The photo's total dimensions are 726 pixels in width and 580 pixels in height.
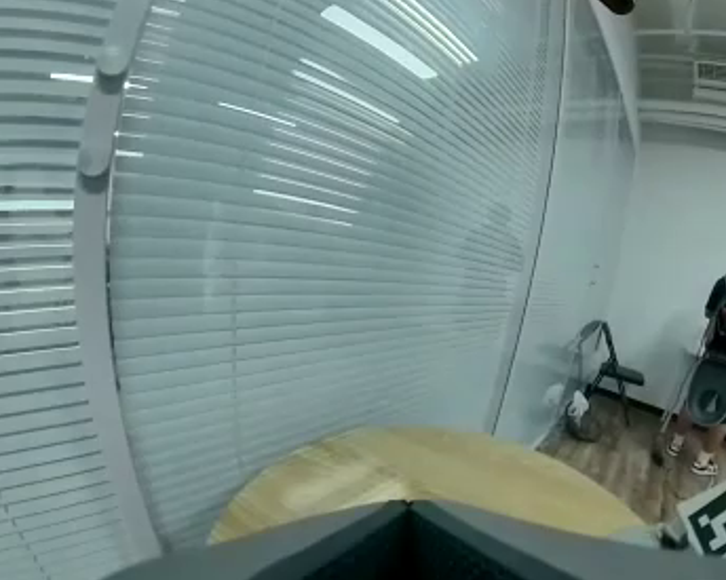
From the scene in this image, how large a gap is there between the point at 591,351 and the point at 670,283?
3.297 feet

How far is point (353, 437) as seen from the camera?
1.798 feet

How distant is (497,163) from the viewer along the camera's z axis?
740mm

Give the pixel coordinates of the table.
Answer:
[345, 477]

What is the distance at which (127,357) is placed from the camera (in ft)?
1.054

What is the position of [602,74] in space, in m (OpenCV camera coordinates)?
(1.184, -1.175, 1.260)

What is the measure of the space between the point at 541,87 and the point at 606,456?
2.157 metres

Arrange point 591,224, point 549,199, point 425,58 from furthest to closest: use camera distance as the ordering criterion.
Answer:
point 591,224
point 549,199
point 425,58

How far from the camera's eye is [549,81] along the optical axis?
864 millimetres

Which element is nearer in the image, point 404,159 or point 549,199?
point 404,159

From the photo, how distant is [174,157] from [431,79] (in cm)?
46.8

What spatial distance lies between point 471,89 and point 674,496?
2298 mm

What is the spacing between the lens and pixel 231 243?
0.387 m

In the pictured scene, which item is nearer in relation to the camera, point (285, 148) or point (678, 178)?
point (285, 148)

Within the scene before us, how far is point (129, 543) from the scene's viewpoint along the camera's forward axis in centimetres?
31.7

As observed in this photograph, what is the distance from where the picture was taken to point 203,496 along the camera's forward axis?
1.293ft

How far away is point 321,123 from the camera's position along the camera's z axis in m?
0.435

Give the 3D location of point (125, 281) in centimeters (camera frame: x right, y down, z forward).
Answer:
(-25.8, -1.6, 31.3)
